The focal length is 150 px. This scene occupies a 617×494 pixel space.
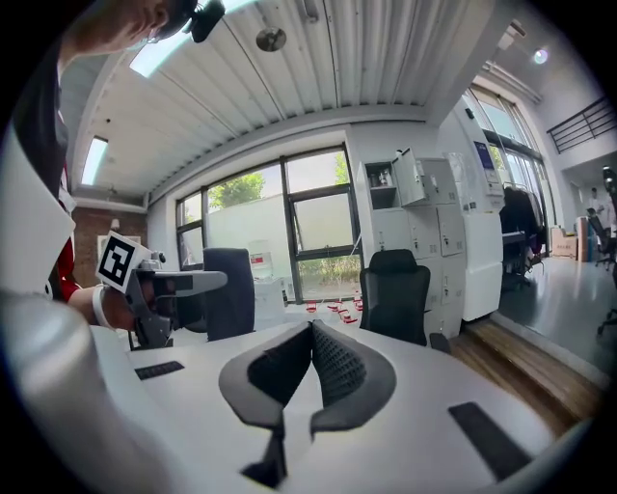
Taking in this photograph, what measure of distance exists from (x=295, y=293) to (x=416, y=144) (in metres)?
2.65

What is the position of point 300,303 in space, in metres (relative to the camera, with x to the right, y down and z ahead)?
(-0.144, 0.772, 2.037)

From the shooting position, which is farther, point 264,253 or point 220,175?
point 220,175

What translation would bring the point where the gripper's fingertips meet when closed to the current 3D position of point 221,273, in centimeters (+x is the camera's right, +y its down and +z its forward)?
(-12.5, -1.8, 9.0)

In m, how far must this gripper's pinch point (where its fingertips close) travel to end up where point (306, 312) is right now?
1.67

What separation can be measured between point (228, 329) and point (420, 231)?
1407mm

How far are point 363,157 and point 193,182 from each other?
9.488 ft

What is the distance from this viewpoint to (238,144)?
1.74 m

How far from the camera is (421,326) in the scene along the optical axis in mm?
774

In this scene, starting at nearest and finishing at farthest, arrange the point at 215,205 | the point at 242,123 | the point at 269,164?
the point at 242,123 → the point at 269,164 → the point at 215,205

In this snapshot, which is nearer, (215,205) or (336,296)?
(336,296)

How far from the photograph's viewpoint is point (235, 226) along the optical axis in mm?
2259

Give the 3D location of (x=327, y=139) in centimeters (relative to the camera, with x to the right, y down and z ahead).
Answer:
(23.5, -153.0, 173.2)

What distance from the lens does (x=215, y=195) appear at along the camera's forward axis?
2.36 m

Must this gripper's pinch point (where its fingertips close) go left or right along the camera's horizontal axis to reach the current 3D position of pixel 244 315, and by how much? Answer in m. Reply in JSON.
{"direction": "left", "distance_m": 0.104}

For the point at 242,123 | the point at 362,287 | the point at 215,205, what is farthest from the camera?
the point at 215,205

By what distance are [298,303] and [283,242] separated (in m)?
0.90

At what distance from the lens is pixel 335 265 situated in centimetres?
199.5

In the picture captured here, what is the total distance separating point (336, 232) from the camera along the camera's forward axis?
2015 millimetres

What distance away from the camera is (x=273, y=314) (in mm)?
1597

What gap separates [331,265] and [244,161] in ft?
6.79

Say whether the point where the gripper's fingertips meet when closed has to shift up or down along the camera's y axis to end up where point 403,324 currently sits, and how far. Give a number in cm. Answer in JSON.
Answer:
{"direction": "down", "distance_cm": 47.3}

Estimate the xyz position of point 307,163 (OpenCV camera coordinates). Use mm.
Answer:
(-49, -1312, 2025)

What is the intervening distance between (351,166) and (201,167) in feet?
7.77

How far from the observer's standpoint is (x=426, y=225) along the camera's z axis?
1.05 meters

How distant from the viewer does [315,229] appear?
2066 millimetres

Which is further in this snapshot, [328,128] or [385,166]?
[328,128]
